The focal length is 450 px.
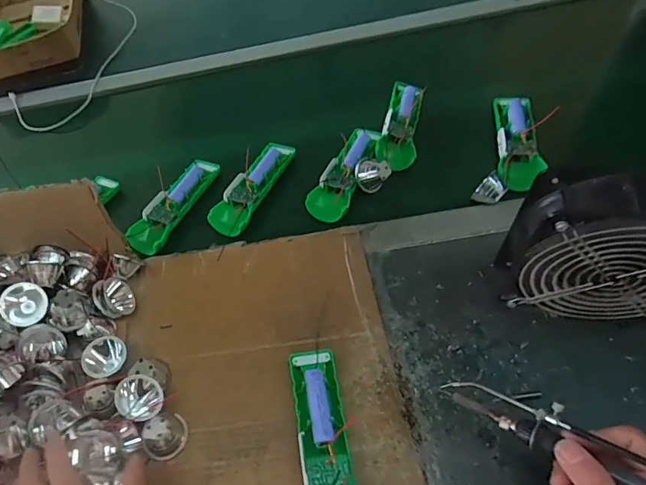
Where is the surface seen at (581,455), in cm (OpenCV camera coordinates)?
(17.0, 14.3, 31.7)

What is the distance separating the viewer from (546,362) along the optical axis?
0.427m

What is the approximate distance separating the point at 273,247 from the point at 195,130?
16.05 inches

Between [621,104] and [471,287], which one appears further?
[621,104]

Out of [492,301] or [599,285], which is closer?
[599,285]

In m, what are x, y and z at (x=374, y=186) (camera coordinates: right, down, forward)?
(0.058, -0.065, 0.556)

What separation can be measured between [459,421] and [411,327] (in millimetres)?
97

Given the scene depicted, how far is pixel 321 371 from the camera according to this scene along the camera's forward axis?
0.413 meters

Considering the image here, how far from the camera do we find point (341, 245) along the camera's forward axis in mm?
508

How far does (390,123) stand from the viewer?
0.577 m

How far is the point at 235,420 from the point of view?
0.408 meters

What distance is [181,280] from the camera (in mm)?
488

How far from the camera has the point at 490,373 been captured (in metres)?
0.424

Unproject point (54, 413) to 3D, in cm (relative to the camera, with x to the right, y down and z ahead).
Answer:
(-23.8, 15.2, 35.6)

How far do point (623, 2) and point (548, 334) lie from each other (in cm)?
53.6

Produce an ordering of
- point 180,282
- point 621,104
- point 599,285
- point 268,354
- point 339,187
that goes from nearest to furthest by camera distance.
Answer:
point 599,285, point 268,354, point 180,282, point 339,187, point 621,104

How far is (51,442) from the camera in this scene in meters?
0.325

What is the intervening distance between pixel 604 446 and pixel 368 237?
27.9 cm

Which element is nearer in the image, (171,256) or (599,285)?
(599,285)

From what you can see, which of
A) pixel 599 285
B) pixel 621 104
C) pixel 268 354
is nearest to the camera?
pixel 599 285

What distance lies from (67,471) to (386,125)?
0.498m

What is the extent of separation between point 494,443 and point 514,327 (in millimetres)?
113

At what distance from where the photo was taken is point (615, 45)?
28.13 inches
